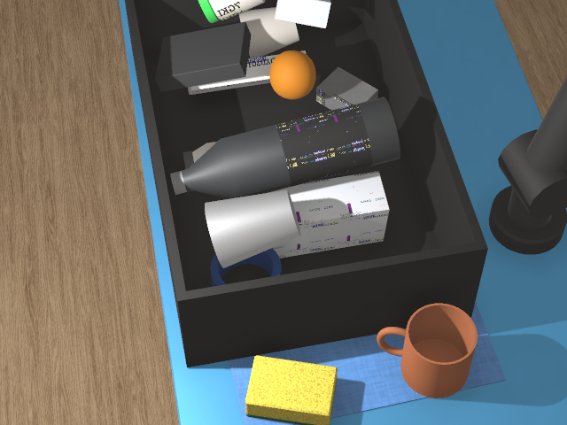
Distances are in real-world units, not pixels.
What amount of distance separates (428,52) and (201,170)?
534 mm

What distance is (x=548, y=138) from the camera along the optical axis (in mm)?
1571

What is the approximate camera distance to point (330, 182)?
65.56 inches

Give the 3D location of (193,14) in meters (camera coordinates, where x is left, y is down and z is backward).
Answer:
(0.144, -0.316, -1.900)

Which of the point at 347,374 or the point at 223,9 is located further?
the point at 223,9

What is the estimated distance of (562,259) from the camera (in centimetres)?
171.3

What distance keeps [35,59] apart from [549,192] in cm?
155.0

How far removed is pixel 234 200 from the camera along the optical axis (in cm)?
158.0

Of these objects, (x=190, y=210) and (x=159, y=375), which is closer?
(x=190, y=210)

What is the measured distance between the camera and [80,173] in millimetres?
2592

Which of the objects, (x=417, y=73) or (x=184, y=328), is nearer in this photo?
(x=184, y=328)

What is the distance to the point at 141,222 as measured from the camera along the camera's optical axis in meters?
2.51

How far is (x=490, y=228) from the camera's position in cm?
174.0

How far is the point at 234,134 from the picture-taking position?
6.062 ft

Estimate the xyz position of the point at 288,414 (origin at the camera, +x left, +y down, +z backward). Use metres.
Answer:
(-0.006, 0.262, -1.540)

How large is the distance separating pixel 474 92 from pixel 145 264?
858 millimetres

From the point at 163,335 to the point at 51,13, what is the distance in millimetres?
955

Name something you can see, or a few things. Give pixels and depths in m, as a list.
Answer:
- bottle (295, 152): 1.594 m
